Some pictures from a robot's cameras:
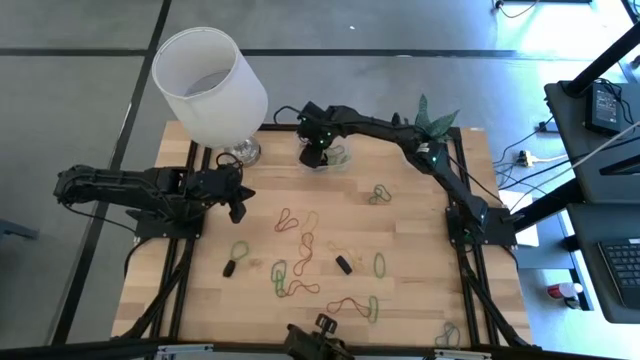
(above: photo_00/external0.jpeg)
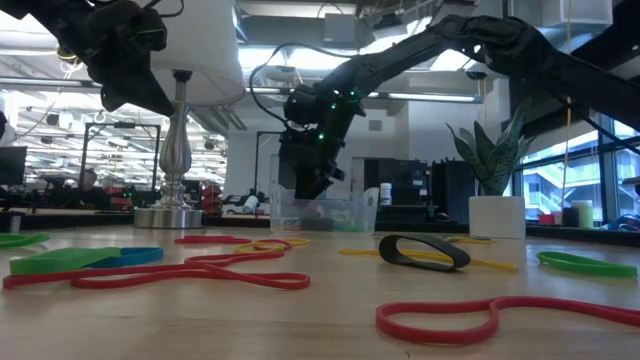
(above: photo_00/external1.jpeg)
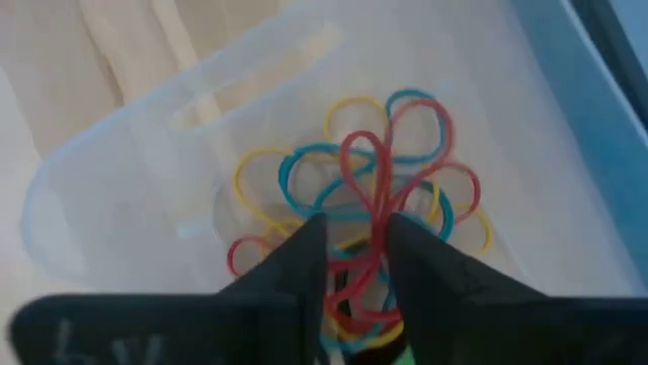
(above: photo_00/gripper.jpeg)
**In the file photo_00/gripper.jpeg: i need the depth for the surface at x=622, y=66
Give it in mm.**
139

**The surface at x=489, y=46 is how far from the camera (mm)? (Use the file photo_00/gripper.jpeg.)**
150

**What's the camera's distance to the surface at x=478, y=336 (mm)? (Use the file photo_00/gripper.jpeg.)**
57

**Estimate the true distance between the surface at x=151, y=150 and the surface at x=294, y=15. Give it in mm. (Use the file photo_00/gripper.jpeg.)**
96

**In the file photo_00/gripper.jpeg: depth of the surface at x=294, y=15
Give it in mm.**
158

